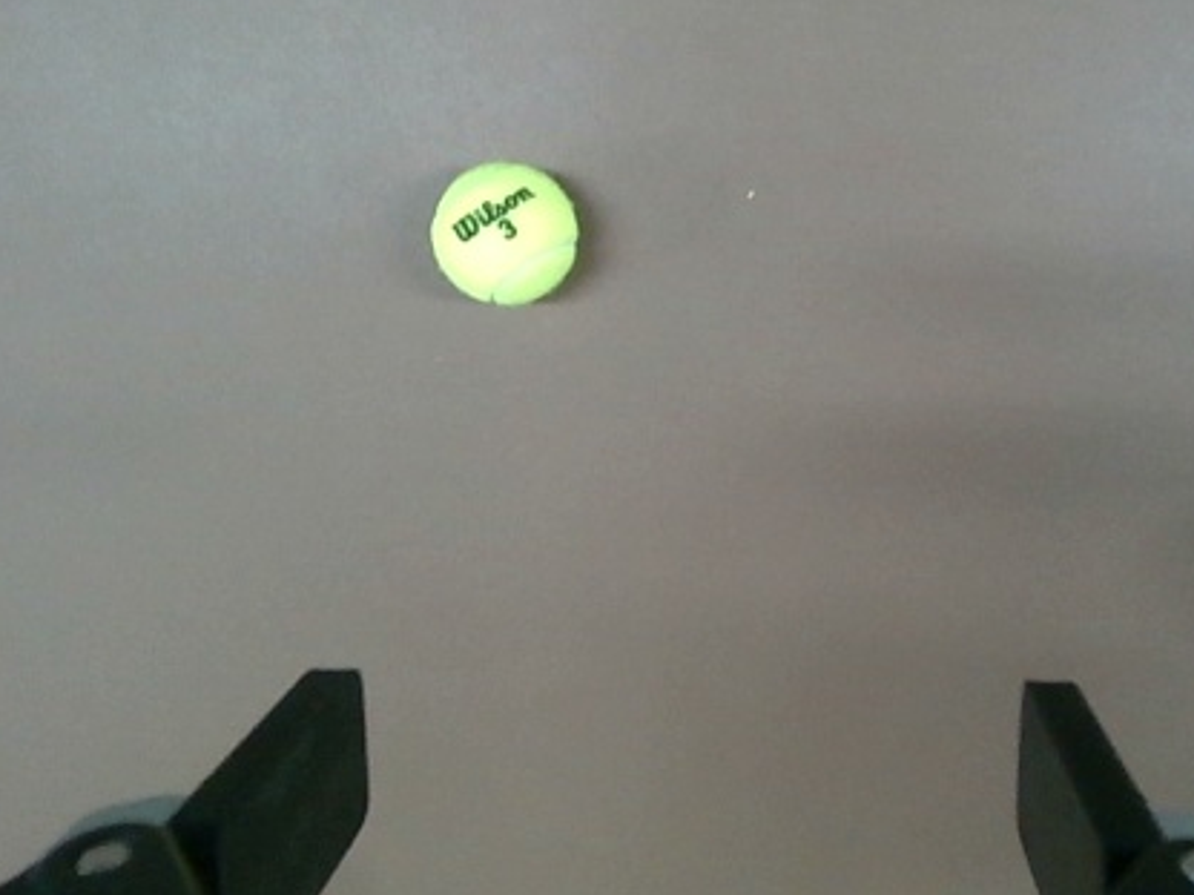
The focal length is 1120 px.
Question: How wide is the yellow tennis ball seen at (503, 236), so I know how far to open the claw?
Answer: Roughly 67 mm.

